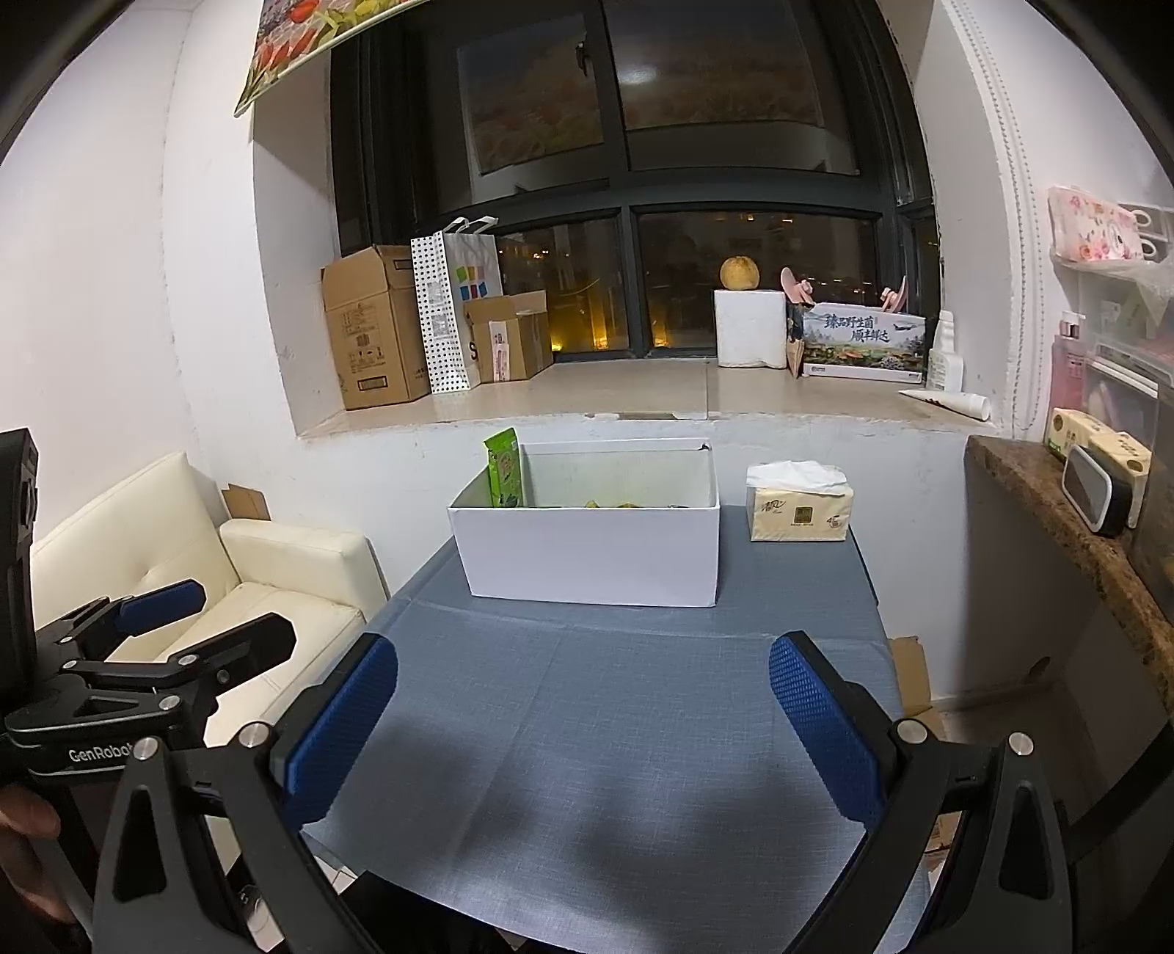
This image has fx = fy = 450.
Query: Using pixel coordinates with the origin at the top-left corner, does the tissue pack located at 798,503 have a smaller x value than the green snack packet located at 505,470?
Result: no
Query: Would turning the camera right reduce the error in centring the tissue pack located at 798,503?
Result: yes
